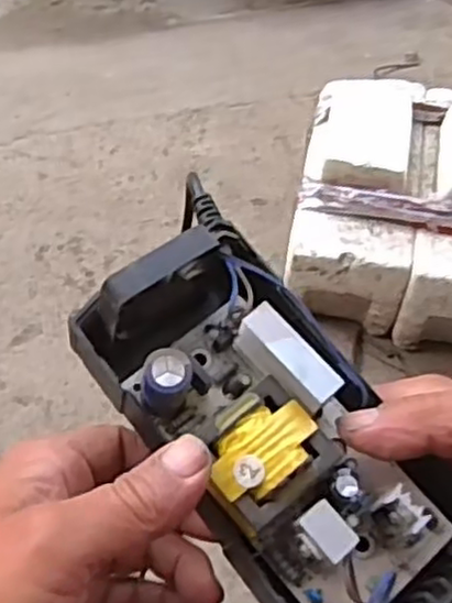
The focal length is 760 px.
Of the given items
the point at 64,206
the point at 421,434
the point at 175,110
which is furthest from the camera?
the point at 175,110

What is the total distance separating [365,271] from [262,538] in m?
0.539

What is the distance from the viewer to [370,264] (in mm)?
787

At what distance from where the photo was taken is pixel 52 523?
0.225 metres

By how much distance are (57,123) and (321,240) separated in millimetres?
484

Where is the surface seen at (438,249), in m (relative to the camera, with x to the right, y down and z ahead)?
(0.216, -0.054, 0.795)

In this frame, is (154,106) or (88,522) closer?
(88,522)

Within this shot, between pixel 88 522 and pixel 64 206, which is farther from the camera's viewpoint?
pixel 64 206

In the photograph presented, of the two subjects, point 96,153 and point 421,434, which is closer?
point 421,434

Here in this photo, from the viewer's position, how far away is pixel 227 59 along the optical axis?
1.160m

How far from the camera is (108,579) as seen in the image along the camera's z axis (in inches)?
11.79

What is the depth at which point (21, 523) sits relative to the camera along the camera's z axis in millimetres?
225

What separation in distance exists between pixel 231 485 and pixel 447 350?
25.58 inches

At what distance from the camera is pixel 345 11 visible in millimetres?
1290

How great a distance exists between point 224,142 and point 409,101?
28.5cm

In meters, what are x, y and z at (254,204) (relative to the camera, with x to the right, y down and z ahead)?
(0.037, -0.130, 1.011)

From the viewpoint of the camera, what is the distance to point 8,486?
249 mm

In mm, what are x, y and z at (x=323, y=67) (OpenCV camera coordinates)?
(146, -354, 1156)

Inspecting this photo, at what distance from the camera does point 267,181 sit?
1.028m

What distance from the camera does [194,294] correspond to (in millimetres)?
331

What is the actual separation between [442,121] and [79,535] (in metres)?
0.767

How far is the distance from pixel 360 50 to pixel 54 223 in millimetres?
564

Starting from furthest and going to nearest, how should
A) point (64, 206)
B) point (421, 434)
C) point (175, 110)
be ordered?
point (175, 110), point (64, 206), point (421, 434)
